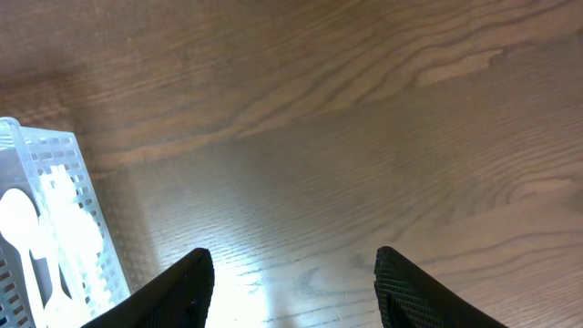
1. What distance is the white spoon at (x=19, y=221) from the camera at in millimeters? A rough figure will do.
Estimated at 319 millimetres.
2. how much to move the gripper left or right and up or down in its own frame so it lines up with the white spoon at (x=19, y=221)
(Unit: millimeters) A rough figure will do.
It's 295 millimetres left and 120 millimetres down in the gripper's frame.
